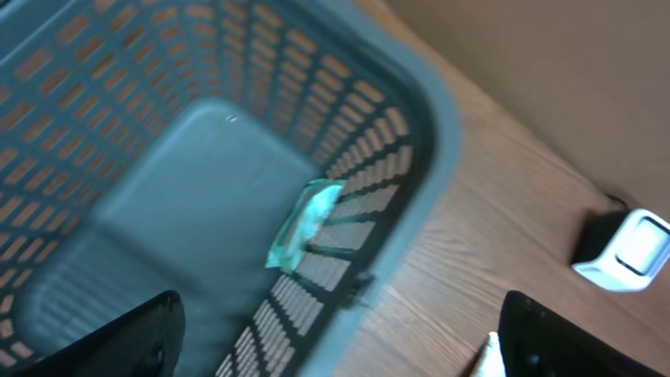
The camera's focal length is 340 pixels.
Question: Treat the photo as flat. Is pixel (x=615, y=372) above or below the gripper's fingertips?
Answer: Below.

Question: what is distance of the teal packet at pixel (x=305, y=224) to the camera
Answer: 40.4 cm.

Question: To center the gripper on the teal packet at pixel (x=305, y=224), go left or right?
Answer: Left.

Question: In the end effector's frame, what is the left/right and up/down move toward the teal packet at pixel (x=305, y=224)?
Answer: Left: 3.7 cm, down: 14.3 cm.

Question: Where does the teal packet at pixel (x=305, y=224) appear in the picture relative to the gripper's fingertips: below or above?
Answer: Above.

